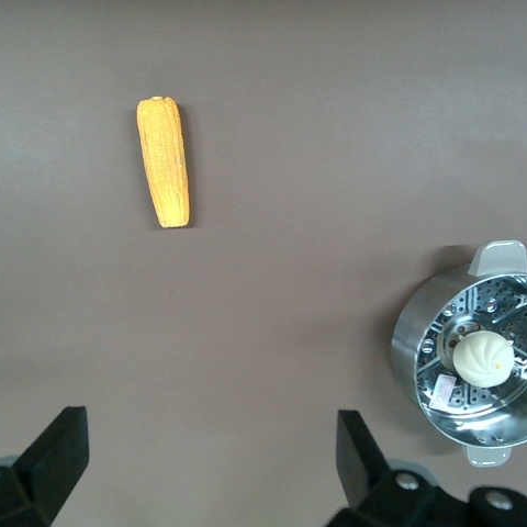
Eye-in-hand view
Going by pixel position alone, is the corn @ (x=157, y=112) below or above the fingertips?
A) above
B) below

A

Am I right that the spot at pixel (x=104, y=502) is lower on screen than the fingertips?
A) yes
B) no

A

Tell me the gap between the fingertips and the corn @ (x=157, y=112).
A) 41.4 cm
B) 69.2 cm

A

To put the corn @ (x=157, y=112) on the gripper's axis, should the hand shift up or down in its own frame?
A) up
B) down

A

